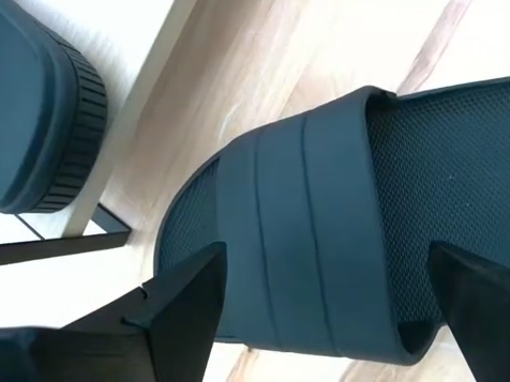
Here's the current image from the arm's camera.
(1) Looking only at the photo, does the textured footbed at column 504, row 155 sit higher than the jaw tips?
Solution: yes
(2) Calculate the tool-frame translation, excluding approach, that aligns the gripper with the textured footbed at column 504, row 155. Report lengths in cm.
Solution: right 6.5 centimetres and up 2.6 centimetres
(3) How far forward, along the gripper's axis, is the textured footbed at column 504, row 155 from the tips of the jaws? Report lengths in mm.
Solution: 25 millimetres
